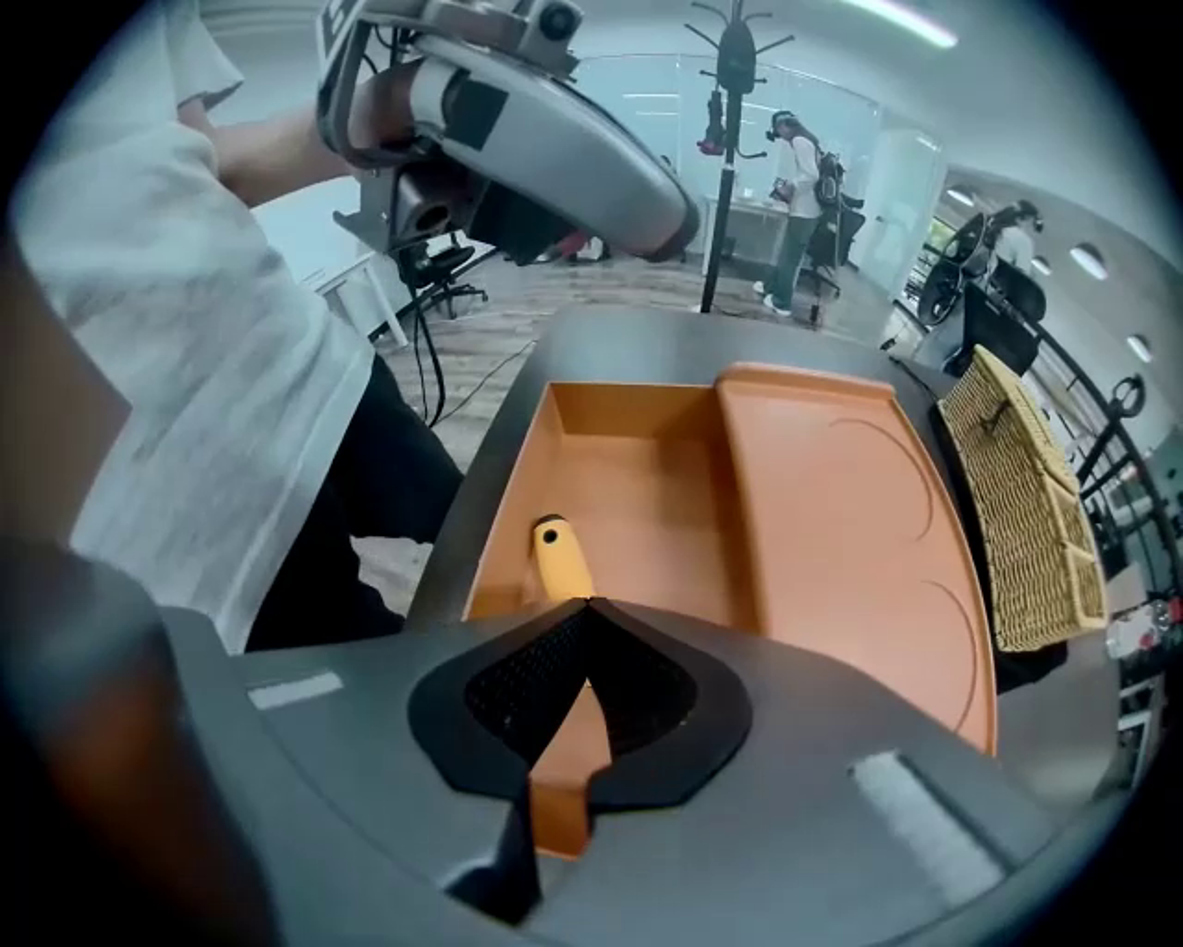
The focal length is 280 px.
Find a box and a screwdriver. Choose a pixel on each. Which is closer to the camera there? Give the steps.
Box: at (636, 470), depth ≈ 20.7 cm
Screwdriver: at (553, 550), depth ≈ 15.6 cm
Comparison: 15.6 < 20.7
Closer: screwdriver
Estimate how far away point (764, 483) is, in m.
0.125
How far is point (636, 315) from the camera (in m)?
0.351
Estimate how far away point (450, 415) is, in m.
1.324
